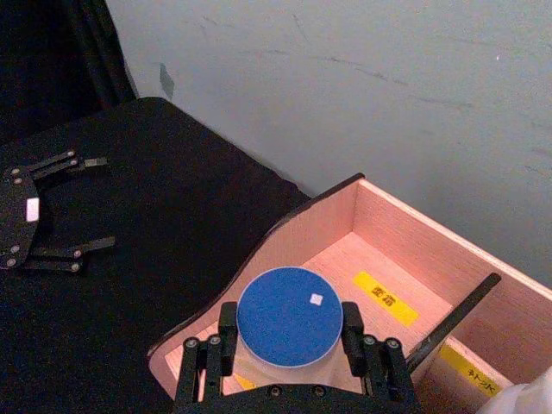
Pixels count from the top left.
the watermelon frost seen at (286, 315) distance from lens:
14.9 cm
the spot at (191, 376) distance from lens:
12.0 cm
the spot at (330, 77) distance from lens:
33.4 cm
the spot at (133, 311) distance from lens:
33.9 cm
